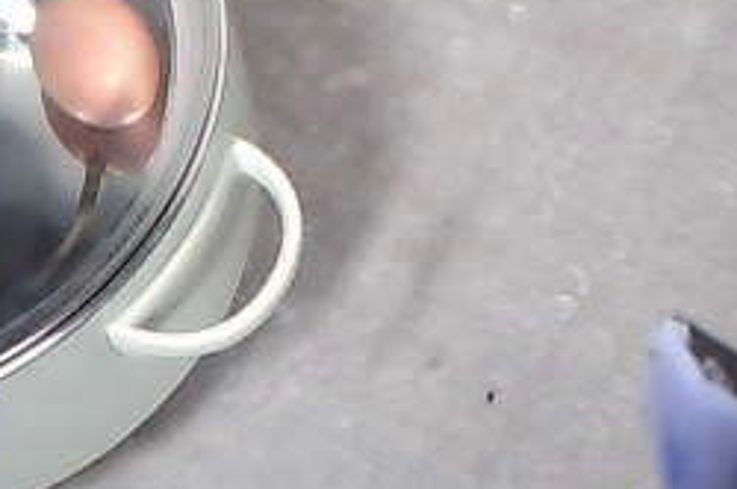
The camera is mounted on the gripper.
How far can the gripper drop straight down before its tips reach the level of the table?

The drop is 14.0in.

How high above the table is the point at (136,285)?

Its height is 4.9in.

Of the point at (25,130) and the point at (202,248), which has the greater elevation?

The point at (202,248) is higher.

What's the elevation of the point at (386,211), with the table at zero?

Its height is 0.0in.

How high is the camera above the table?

The camera is at 19.2in.

